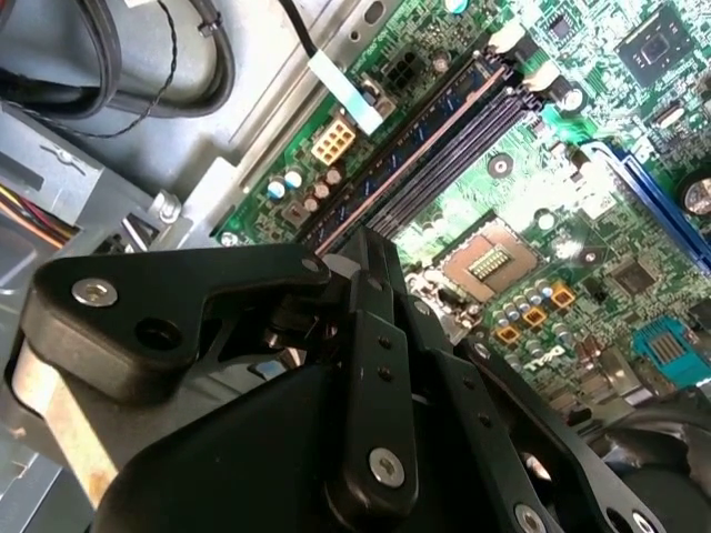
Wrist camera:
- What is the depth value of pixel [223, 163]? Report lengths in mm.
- about 210 millimetres
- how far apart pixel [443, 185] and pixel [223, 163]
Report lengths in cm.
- about 10.5 centimetres
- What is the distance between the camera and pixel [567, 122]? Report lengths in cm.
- about 19.0 centimetres
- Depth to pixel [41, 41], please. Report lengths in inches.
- about 7.3 inches
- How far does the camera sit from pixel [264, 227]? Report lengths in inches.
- about 8.8 inches
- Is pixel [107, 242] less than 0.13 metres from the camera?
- nope
